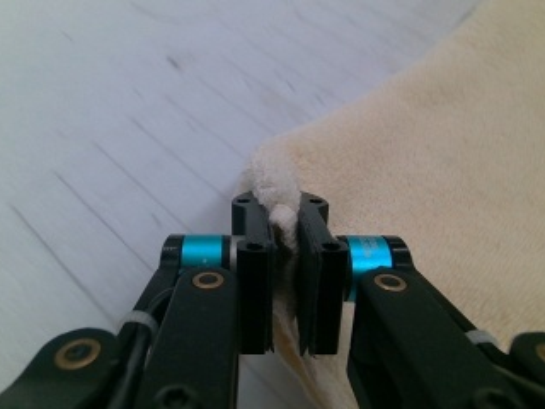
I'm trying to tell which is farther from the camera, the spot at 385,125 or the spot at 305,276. the spot at 385,125
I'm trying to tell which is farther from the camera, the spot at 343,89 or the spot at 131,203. the spot at 343,89
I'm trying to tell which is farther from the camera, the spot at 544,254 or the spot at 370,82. the spot at 370,82
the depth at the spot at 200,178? approximately 14.4cm
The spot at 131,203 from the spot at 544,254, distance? approximately 14.4cm
